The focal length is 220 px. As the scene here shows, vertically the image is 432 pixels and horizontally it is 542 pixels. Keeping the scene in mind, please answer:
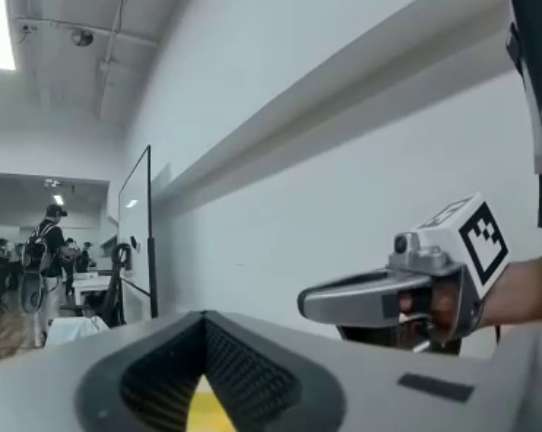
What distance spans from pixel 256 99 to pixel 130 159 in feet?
7.028

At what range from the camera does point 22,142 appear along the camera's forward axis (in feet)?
5.334

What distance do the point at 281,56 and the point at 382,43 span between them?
0.976 ft

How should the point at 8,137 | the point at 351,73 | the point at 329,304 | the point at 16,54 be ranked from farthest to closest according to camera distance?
the point at 8,137, the point at 16,54, the point at 351,73, the point at 329,304

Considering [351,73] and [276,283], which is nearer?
[351,73]

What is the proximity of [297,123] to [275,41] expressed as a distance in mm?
290

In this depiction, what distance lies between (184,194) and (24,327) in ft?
10.400

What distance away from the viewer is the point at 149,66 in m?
1.801

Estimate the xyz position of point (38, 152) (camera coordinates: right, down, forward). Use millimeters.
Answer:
(-3022, -868, 1800)

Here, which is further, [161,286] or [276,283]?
[161,286]

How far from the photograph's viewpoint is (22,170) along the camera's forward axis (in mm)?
1635

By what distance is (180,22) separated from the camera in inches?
48.71

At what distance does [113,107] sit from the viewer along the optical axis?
7.613 ft

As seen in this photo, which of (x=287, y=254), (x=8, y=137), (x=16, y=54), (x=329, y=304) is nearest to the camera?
(x=329, y=304)

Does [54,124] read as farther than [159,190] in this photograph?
Yes

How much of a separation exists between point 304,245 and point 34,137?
3574 mm

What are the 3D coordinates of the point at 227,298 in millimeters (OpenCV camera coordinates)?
(-201, 412, 1047)

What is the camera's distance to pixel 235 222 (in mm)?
1025

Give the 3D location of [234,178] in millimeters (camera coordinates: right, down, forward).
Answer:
(-169, -179, 1036)

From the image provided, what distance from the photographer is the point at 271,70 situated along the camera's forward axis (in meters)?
0.642

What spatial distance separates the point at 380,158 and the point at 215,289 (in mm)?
961

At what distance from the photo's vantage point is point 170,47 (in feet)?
4.457

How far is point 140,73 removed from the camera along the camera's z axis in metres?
1.919
